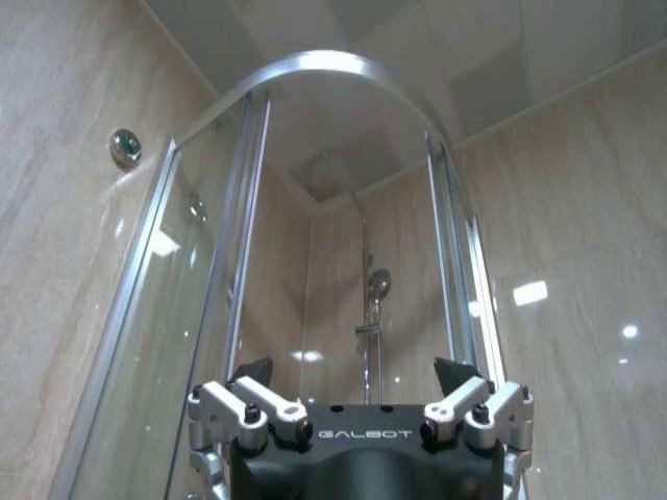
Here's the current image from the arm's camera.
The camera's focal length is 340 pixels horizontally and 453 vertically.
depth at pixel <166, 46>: 1.3m
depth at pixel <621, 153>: 1.2m
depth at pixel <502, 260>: 1.3m
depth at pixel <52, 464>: 0.7m
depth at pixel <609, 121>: 1.2m
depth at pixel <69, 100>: 1.0m
